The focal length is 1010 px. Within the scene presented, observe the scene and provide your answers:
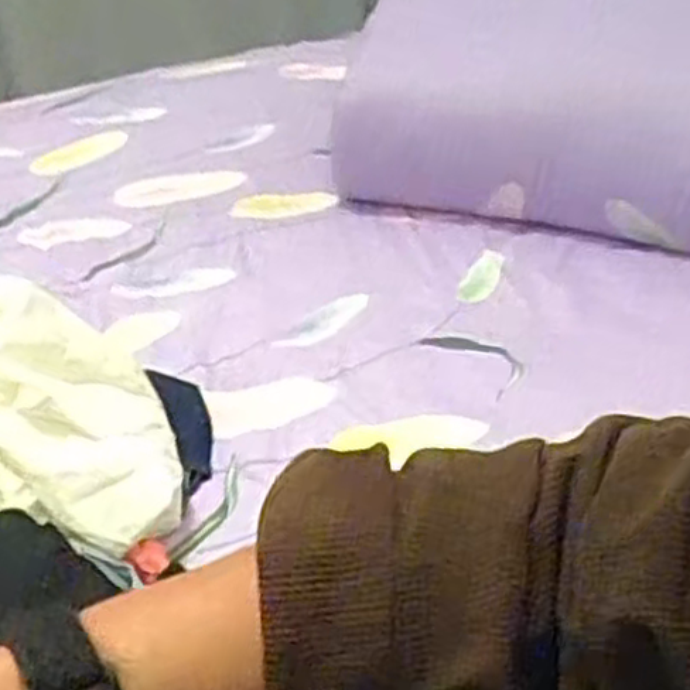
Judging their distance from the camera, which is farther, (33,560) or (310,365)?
(310,365)

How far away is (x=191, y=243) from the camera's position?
1.497m

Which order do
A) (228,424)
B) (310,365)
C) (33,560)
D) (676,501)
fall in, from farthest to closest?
(310,365) > (228,424) > (33,560) > (676,501)

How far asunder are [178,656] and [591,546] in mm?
134

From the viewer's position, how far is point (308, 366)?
128.5 cm

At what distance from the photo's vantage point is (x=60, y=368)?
0.976 metres

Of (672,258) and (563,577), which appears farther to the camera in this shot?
(672,258)

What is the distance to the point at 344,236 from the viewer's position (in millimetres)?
1516

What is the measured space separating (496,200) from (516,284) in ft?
0.853

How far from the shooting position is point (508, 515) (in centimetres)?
34.0

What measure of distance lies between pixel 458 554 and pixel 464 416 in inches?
33.66

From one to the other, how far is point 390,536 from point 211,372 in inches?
36.89

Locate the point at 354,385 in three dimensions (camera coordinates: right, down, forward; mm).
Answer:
(11, 50, 1233)

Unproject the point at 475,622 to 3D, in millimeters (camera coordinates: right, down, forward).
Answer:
(43, 92, 328)

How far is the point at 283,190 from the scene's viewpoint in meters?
1.588

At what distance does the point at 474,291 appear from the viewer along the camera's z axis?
1.430 metres

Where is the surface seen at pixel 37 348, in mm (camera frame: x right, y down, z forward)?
(-296, 4, 972)

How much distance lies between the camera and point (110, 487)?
92.4 centimetres

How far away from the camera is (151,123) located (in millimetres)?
1854

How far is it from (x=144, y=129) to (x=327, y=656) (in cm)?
162.2

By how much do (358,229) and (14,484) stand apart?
761mm

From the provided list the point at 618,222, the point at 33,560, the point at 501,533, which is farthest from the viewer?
the point at 618,222

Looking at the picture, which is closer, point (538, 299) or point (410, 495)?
point (410, 495)
